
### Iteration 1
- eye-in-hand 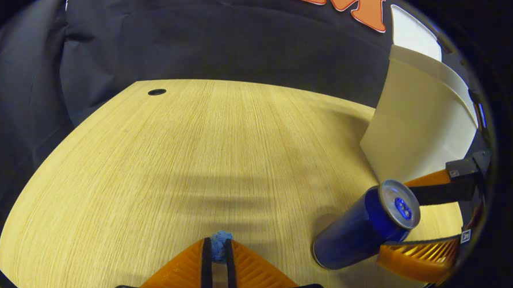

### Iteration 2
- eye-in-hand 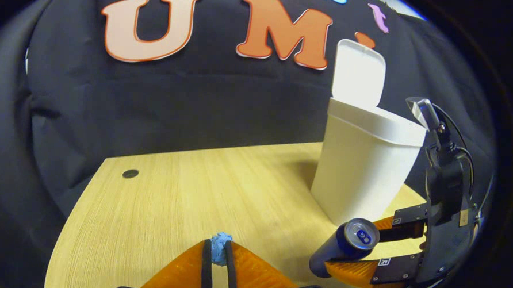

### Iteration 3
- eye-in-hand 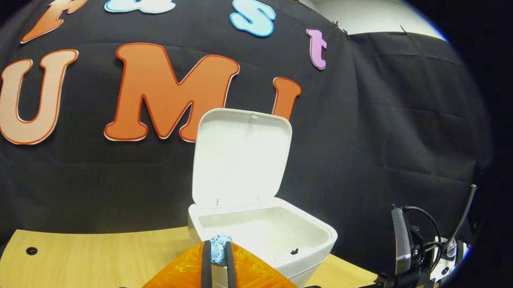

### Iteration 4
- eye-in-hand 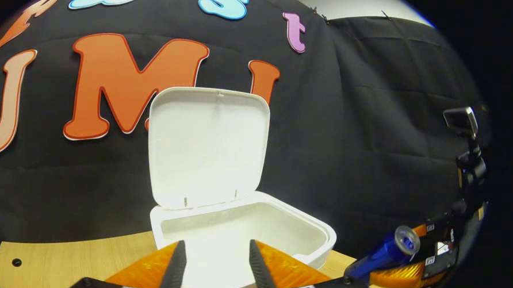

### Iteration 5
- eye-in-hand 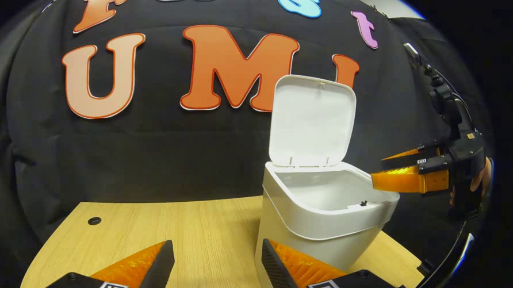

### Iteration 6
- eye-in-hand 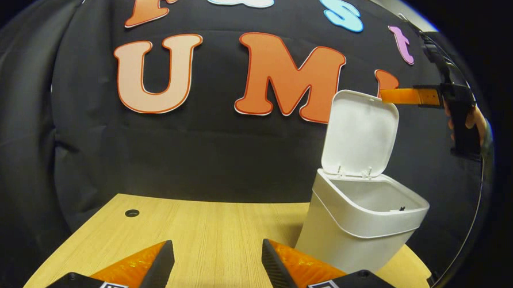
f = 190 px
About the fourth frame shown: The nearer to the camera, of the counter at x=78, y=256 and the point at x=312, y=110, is the counter at x=78, y=256.
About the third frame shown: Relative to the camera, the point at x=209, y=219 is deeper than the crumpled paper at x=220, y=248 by 200 millimeters.
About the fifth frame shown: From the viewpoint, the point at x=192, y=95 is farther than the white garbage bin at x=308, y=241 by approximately 307 millimeters.
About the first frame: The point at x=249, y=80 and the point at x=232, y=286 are 622 millimeters apart.
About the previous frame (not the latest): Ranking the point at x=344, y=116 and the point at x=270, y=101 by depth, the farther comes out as the point at x=270, y=101.
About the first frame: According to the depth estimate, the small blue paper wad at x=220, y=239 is 127 millimeters from the camera.
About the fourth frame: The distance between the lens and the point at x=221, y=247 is 333 millimeters.
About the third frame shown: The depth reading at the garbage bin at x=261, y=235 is 419 millimeters.
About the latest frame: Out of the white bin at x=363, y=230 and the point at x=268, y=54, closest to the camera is the white bin at x=363, y=230.
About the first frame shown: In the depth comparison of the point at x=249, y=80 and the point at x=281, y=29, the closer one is the point at x=281, y=29.
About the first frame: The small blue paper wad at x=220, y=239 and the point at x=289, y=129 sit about 309 millimeters from each other.
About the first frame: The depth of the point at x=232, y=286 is 66 millimeters.
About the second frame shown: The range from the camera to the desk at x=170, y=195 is 420 millimeters.
